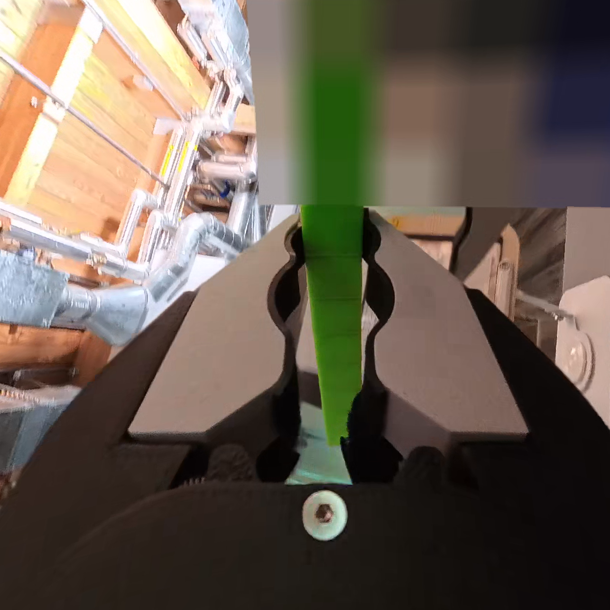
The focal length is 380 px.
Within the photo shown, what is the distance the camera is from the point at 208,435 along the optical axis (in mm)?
69

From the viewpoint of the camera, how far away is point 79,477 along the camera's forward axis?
0.216 feet

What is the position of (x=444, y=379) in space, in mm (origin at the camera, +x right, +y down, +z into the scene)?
(27, 13, 73)

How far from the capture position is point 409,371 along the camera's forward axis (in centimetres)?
7.5

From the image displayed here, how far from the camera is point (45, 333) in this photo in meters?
3.038

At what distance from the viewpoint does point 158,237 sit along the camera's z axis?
3.034 m

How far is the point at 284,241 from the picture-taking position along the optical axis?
0.113 metres

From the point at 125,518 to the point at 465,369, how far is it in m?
0.059

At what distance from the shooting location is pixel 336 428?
0.641 ft

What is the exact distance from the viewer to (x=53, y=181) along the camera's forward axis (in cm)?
273.3

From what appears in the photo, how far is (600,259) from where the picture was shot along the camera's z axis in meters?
0.497

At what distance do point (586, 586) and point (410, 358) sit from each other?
0.039m

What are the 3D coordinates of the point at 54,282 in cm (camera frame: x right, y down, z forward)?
(-134.0, -15.4, 220.8)

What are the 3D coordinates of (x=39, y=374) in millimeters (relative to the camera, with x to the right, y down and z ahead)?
(-1873, 445, 3026)
